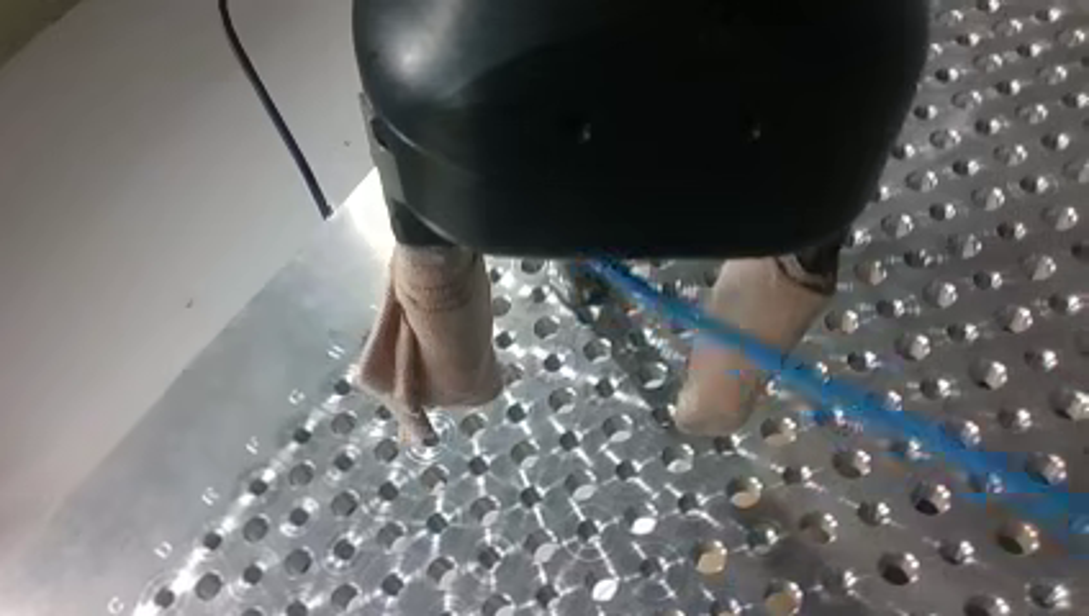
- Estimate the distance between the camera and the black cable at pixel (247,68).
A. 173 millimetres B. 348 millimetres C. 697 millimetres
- B.
